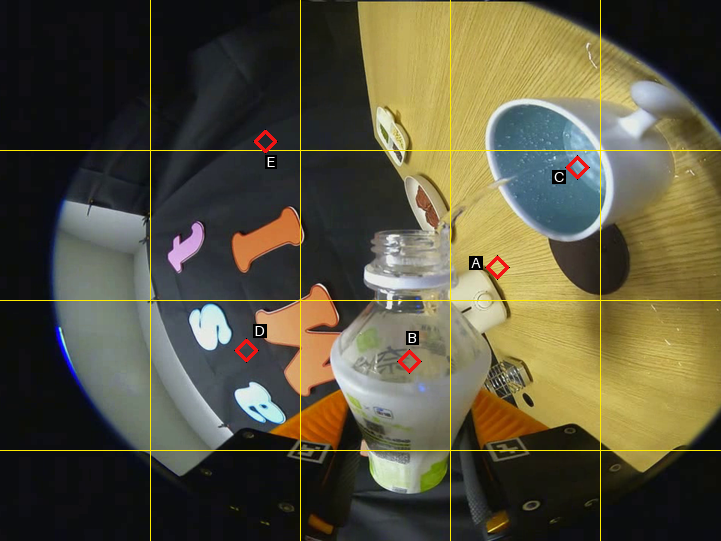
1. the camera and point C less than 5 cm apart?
No
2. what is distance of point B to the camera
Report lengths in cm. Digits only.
7.5
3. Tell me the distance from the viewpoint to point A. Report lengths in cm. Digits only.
34.6
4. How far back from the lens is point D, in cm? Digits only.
77.1
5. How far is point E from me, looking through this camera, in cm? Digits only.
83.8
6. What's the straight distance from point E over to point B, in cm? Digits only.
108.9
